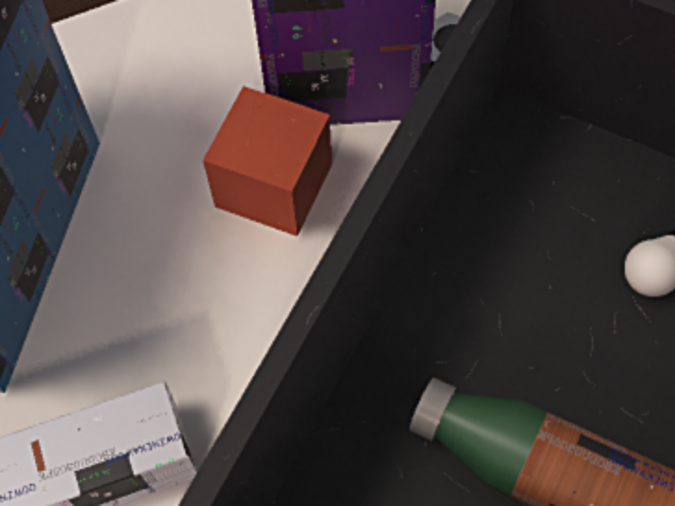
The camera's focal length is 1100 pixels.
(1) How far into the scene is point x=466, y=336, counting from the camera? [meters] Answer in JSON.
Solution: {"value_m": 0.606}
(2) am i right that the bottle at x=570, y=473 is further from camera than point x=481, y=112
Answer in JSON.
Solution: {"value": false}
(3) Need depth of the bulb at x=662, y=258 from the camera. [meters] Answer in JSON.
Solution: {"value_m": 0.590}
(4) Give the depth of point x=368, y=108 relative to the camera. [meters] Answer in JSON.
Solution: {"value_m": 0.659}
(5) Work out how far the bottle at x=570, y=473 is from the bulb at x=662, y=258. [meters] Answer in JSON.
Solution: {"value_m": 0.138}
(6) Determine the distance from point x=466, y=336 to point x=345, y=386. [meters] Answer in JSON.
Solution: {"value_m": 0.072}
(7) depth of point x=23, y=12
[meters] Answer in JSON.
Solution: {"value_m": 0.535}
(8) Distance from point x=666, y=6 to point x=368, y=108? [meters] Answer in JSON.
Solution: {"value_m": 0.185}
